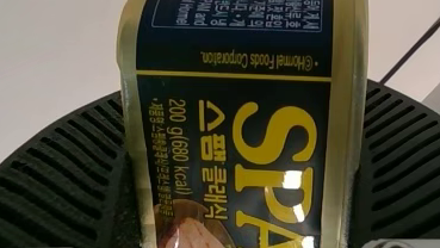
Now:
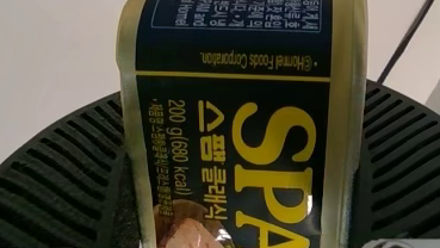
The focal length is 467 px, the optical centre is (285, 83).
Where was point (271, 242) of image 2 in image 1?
moved
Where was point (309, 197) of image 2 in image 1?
moved
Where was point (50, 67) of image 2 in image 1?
out of view
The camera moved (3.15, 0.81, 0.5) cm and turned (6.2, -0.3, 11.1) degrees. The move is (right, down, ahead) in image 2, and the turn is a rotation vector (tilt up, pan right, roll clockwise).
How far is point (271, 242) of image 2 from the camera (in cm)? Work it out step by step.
Same point in image 1: it moved, so can't triangulate
Depth ≈ 10.4 cm
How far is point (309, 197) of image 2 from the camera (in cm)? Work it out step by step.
Same point in image 1: it moved, so can't triangulate
Depth ≈ 9.8 cm
